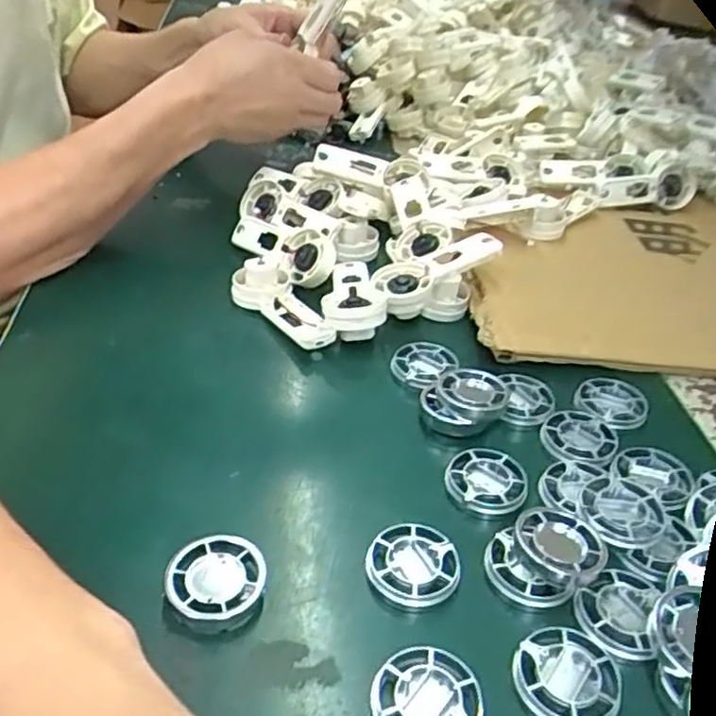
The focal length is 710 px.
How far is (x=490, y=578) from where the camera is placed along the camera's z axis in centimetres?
30.8

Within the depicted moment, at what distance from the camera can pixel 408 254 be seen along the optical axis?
0.51m

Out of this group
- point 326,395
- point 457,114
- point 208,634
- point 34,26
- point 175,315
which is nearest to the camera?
point 208,634

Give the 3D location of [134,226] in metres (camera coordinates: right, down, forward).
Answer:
(-0.180, -0.106, 0.573)

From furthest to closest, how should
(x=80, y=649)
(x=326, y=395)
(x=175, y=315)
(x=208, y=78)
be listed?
(x=208, y=78) → (x=175, y=315) → (x=326, y=395) → (x=80, y=649)

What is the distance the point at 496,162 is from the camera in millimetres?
609

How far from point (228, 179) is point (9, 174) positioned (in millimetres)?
302

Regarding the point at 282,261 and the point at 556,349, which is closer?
the point at 556,349

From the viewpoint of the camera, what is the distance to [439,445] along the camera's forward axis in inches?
15.19

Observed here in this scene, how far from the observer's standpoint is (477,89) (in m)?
0.75

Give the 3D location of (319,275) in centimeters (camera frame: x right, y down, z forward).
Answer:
(-2.7, -5.7, 49.3)

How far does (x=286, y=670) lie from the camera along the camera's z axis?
27.0 cm

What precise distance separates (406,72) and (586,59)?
9.35 inches

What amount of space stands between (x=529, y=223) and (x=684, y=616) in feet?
1.10

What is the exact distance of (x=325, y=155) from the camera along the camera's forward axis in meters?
0.56

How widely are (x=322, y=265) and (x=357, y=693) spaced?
30.1 centimetres

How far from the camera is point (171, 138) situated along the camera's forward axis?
513 millimetres

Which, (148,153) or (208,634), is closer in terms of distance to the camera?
(208,634)

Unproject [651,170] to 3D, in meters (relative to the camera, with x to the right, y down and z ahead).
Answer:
(0.256, -0.164, 0.620)

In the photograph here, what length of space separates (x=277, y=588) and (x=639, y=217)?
46.5cm

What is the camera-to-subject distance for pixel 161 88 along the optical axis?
1.719 feet

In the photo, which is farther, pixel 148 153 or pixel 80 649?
pixel 148 153

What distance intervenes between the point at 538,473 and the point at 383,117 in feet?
1.71
